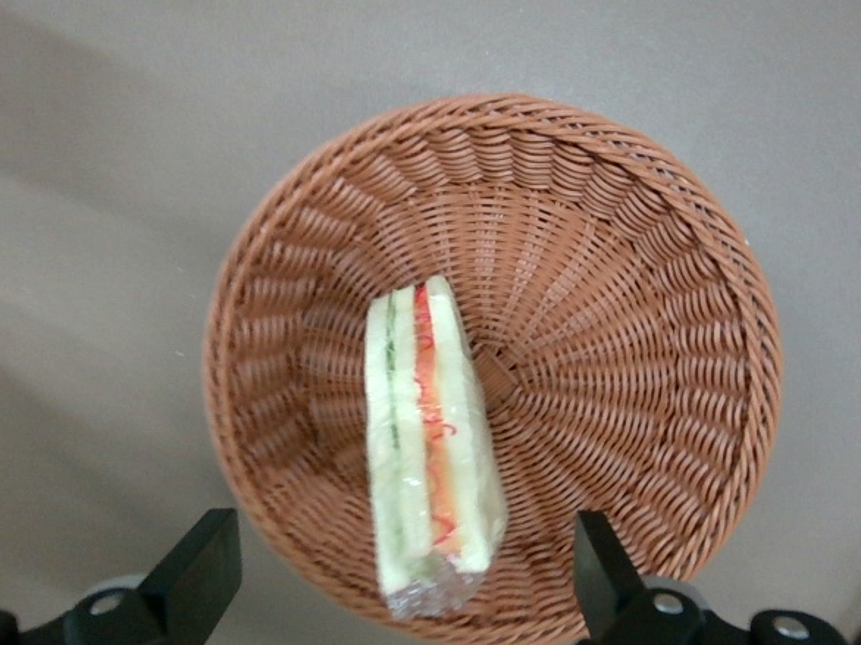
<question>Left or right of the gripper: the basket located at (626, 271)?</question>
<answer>right</answer>
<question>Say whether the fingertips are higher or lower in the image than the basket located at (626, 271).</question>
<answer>lower</answer>
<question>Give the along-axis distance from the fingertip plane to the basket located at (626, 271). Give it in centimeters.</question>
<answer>16.0 centimeters</answer>
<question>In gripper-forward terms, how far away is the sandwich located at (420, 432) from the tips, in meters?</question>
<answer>0.095 meters</answer>
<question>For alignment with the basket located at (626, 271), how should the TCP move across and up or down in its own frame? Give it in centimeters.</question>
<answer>right by 10.8 centimeters / up by 6.3 centimeters</answer>
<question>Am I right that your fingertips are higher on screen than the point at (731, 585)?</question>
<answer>yes</answer>
